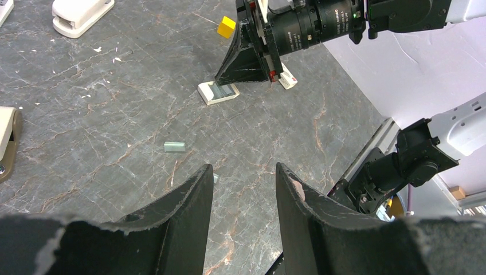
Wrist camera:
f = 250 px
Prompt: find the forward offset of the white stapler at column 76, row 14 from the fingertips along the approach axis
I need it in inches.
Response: 8.5

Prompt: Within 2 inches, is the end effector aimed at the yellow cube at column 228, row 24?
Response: No.

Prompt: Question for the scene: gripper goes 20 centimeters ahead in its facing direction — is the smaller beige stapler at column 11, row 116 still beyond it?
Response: No.

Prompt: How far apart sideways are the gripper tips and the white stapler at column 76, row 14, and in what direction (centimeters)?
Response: 19.6 to the left

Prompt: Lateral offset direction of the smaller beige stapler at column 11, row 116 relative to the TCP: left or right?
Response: left

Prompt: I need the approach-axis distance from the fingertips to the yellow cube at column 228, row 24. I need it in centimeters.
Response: 37.7

